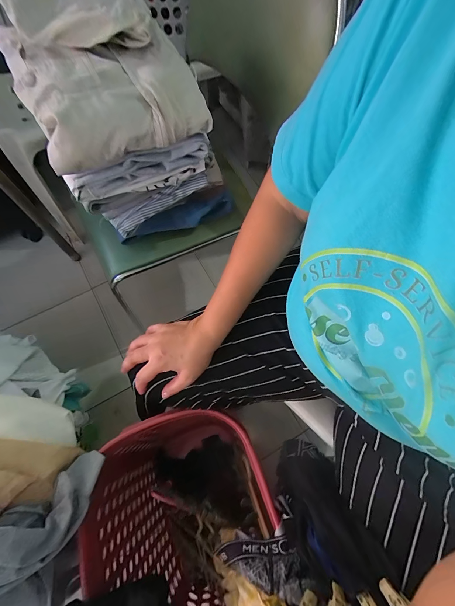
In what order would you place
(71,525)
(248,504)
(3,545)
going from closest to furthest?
(3,545)
(71,525)
(248,504)

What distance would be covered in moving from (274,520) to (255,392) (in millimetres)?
223

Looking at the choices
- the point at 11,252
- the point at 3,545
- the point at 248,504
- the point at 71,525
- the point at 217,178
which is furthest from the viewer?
the point at 11,252

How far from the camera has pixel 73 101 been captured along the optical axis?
1.143ft

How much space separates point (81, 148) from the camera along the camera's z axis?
0.359 m

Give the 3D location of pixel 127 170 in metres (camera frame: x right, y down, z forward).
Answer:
(-0.147, -0.197, 0.427)

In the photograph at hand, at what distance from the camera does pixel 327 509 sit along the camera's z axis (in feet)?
1.277

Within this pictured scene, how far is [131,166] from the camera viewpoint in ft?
1.390

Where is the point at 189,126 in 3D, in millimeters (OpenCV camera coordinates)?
(-51, -243, 396)

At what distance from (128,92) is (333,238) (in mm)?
334

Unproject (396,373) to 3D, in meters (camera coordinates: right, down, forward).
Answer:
(0.135, 0.057, 0.213)

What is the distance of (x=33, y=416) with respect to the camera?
45.3 cm

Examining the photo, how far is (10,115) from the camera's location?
29.97 inches

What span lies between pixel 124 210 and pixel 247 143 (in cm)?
97.8

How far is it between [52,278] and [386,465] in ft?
4.142

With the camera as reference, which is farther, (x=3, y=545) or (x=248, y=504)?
(x=248, y=504)

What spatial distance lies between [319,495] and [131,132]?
1.910ft

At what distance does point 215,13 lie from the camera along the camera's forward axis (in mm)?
693

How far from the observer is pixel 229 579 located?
489 mm

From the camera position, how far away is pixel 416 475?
1.109ft

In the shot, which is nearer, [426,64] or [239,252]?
[426,64]

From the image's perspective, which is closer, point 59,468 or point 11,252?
point 59,468

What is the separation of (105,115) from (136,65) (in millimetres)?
83
